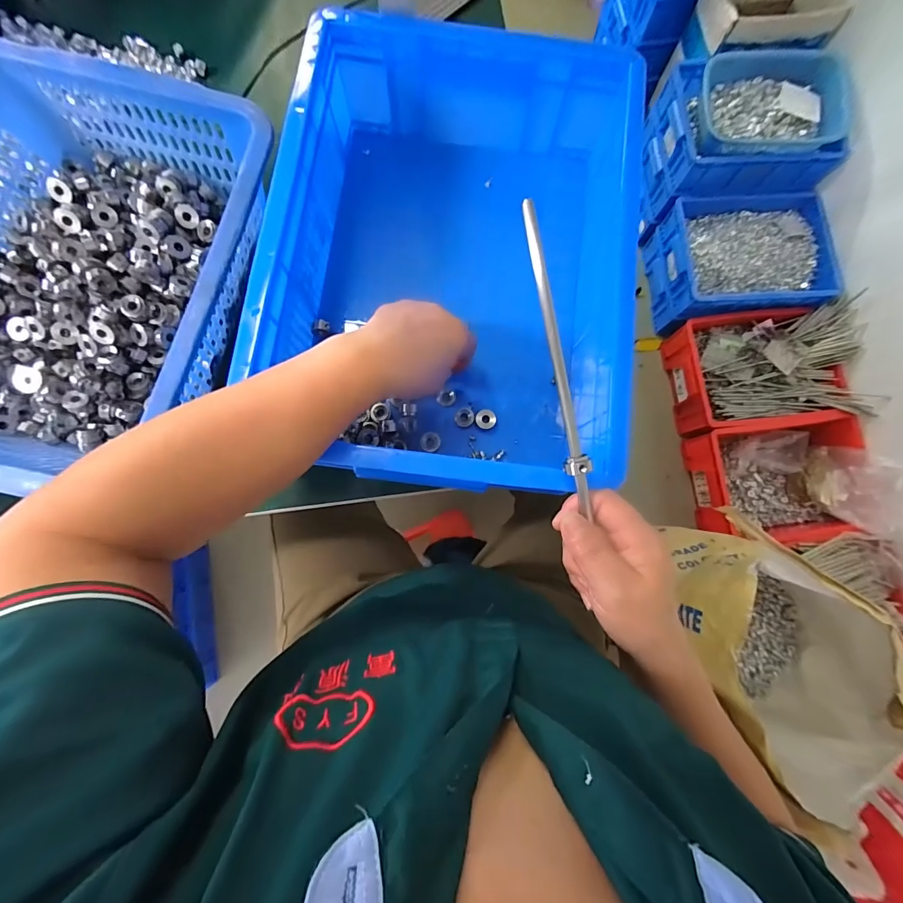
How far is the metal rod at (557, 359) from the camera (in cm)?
27.3
